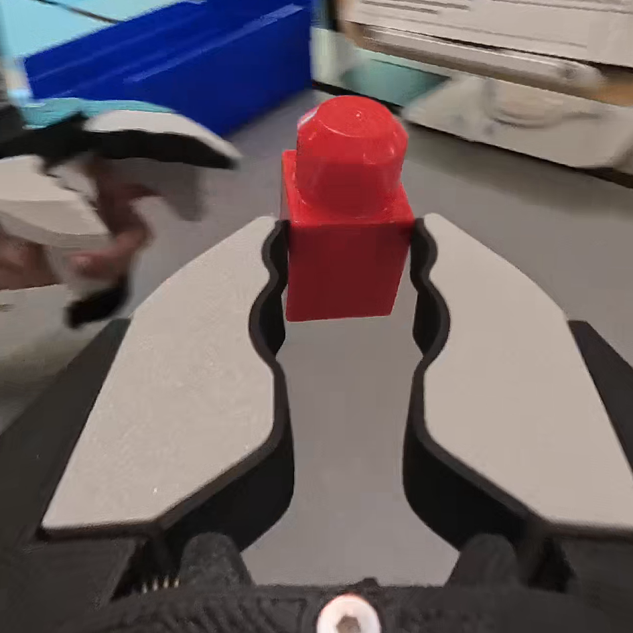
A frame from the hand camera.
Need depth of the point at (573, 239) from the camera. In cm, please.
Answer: 38.4 centimetres
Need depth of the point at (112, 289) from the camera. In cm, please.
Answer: 33.8 centimetres
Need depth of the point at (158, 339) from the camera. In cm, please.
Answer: 9.2 centimetres
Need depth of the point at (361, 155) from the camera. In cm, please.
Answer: 11.9 centimetres
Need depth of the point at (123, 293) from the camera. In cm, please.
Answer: 35.0 centimetres
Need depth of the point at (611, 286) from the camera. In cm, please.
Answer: 34.6 centimetres
